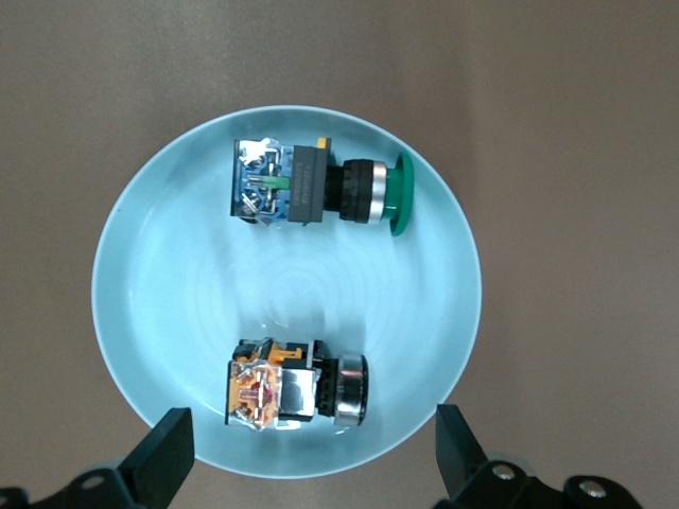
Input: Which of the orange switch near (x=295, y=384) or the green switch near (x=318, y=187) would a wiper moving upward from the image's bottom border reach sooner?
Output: The orange switch
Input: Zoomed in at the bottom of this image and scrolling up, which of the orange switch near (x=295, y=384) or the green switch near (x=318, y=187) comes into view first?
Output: The orange switch
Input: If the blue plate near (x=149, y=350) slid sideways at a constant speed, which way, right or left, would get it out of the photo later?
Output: Right
